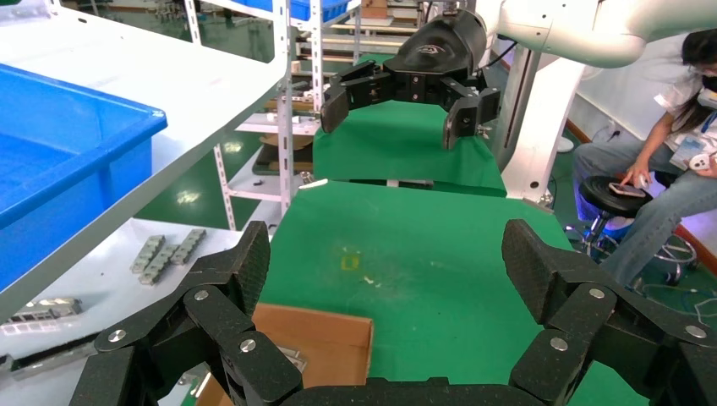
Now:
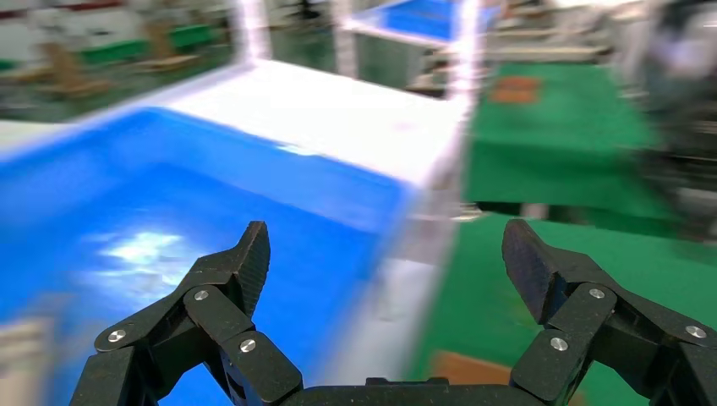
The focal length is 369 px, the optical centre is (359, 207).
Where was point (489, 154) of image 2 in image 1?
[346, 133]
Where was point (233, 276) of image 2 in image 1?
on the gripper
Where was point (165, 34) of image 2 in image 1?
out of view
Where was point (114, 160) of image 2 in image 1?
out of view
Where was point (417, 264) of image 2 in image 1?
hidden
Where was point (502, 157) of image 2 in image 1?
[358, 136]
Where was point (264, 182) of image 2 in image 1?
out of view
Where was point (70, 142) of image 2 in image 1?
out of view
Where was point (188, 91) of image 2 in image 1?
out of view
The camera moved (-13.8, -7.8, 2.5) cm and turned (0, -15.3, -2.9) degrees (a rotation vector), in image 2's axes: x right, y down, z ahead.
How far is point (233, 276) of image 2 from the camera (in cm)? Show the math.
In image 1: it moves with the camera, so can't triangulate
Depth by eye: about 11.6 cm
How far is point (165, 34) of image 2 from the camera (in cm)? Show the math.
In image 1: out of view, so can't triangulate
Depth by eye: about 318.0 cm
